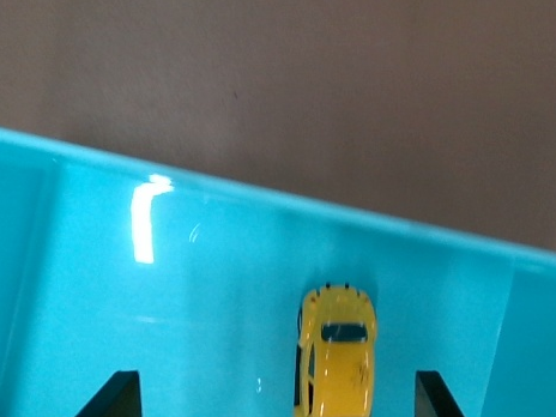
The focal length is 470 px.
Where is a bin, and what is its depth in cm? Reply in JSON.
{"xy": [102, 272], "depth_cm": 26.3}
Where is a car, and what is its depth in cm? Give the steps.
Position in the image: (337, 392)
Edge pixels: (296, 371), (374, 375)
Size in the image = sqrt((374 - 296)^2 + (375 - 371)^2) = 78 px
True size: about 4.3 cm
Depth = focal length * true size / size in the image = 470 * 4.3 / 78 = 25.9 cm
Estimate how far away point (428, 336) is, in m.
0.290
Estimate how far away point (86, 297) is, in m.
0.262
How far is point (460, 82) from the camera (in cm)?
29.1
